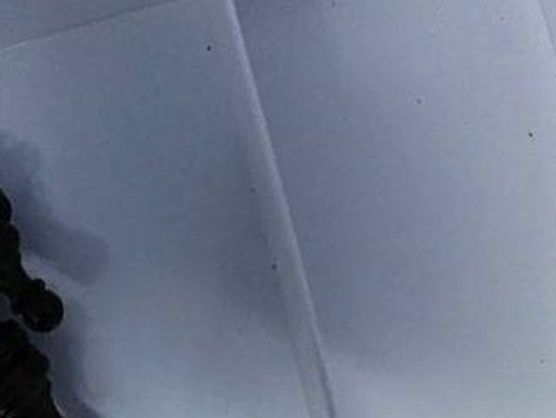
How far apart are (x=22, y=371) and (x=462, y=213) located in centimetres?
10.0

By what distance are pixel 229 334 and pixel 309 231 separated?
0.03 meters

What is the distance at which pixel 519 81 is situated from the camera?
12.7cm

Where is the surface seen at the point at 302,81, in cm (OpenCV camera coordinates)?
(0.5, -2.7, 12.1)

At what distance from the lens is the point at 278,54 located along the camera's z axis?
0.12 m

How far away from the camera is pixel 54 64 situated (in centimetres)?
11.5

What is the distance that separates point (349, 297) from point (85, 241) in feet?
0.19

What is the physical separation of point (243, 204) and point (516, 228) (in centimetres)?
6.3

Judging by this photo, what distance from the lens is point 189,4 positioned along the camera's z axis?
118mm

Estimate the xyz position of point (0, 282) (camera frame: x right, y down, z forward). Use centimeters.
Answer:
(-5.5, 1.4, 10.5)

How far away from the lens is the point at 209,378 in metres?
0.12

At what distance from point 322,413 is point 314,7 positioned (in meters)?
0.09

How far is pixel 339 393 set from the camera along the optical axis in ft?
0.40

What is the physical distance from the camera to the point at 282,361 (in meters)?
0.12

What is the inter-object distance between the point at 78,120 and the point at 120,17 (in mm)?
24

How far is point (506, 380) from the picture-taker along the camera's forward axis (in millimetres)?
127

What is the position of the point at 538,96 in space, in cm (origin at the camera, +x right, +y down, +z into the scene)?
(6.2, -2.7, 12.7)

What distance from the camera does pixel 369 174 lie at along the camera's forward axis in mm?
123
